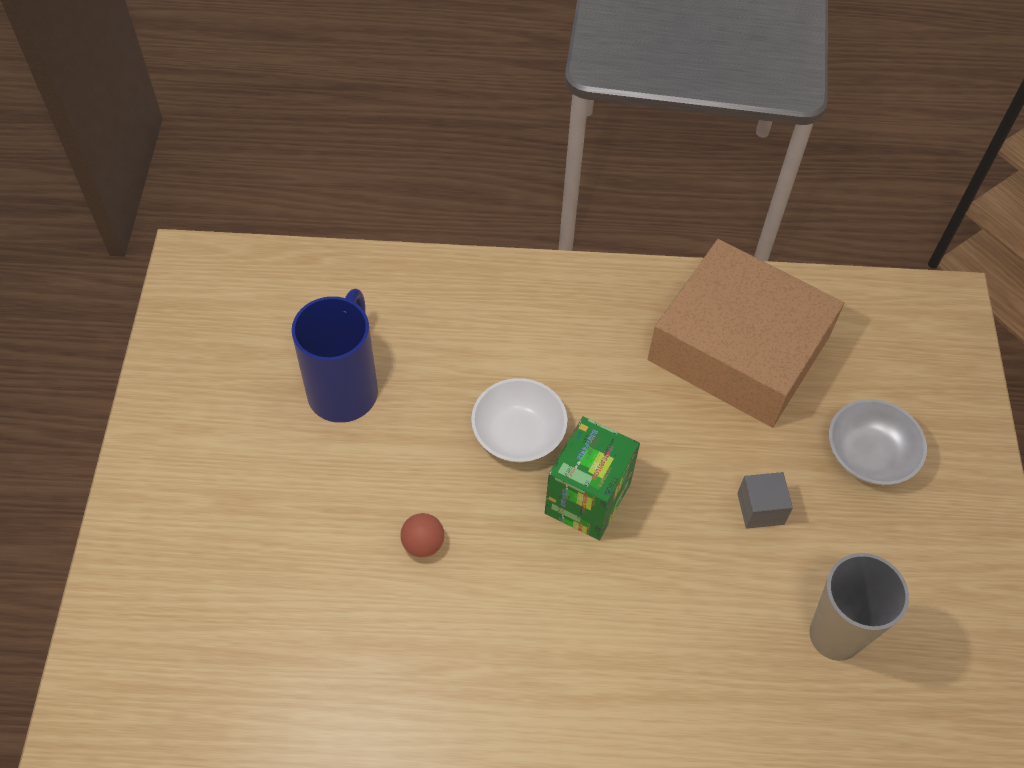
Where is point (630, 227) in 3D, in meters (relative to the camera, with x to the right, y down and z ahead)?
(0.240, -0.317, 2.445)

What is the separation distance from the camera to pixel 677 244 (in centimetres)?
242.5

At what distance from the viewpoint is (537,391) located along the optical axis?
1.171 m

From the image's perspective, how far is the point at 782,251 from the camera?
2422mm

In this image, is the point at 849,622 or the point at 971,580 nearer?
the point at 849,622

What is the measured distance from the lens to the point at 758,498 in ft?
3.603

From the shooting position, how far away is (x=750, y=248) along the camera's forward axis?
2424mm

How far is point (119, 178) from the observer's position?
231.7cm

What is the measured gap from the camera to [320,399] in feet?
3.743

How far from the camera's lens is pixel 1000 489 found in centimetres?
115.0

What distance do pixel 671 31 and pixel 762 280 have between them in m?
1.023

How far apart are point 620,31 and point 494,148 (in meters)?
0.529

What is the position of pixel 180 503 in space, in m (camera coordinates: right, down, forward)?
(-0.308, 0.111, 1.123)

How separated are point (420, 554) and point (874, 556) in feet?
1.277

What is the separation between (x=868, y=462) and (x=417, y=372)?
1.465 ft

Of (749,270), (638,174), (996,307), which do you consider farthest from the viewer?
(638,174)

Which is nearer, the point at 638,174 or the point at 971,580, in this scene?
the point at 971,580
